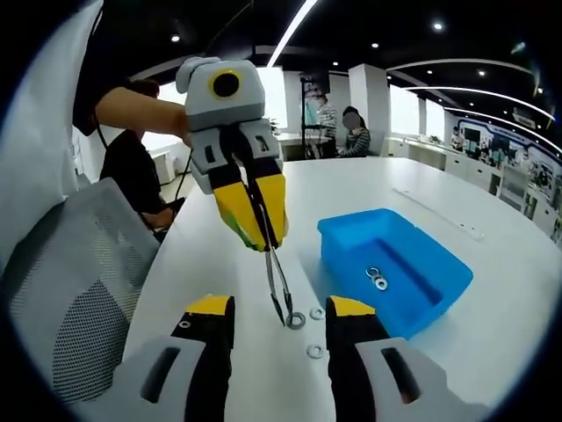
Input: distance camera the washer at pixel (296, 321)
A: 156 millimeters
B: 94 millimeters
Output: A
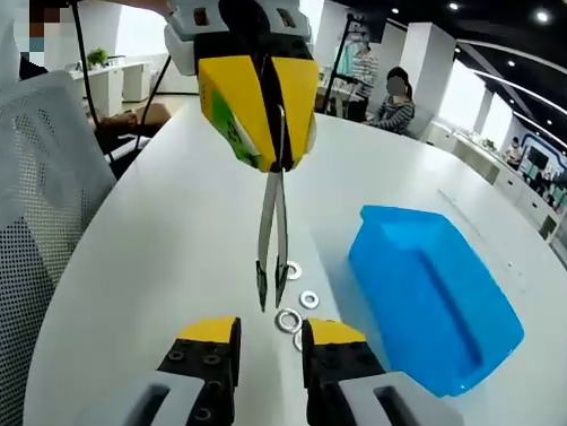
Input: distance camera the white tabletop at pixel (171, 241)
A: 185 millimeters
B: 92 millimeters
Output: A
